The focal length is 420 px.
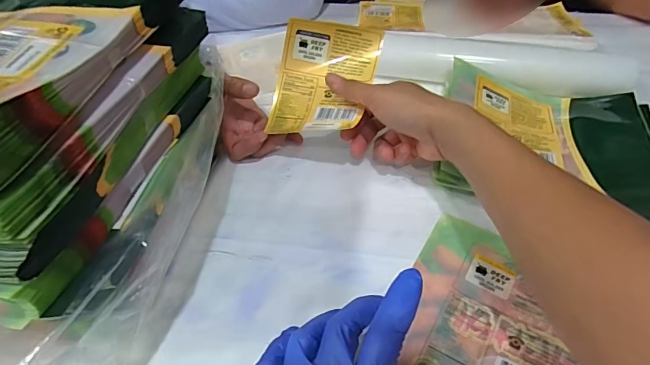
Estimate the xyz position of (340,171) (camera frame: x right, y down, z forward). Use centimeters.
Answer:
(1.7, -1.1, 44.4)

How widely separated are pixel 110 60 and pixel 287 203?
203mm

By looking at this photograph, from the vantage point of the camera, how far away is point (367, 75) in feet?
1.447

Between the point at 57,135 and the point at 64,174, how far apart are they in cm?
2.2

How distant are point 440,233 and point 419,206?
36 mm

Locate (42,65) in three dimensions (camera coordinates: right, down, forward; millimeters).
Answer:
(-158, -65, 235)

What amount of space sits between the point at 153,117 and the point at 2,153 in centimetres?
12.6

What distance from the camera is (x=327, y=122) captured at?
0.418 metres

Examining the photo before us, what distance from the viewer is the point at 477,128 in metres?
0.313

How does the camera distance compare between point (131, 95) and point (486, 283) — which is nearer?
point (131, 95)

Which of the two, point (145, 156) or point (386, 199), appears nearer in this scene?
point (145, 156)

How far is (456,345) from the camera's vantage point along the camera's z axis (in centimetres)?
30.5

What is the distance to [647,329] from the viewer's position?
194mm

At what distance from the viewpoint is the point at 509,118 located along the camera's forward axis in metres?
0.483

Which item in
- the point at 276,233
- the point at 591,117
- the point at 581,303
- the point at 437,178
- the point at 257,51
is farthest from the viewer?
the point at 257,51

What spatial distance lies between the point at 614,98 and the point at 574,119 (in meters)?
0.069

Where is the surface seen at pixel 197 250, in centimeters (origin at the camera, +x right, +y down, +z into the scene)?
(-11.3, 6.0, 37.0)

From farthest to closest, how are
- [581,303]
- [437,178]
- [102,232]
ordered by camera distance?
[437,178] → [102,232] → [581,303]

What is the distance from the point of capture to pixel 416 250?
1.200 feet

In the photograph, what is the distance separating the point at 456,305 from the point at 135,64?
0.294 metres

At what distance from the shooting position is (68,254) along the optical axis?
24.1 centimetres

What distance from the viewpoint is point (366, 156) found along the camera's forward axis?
0.457 m

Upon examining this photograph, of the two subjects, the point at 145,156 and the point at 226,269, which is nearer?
the point at 145,156
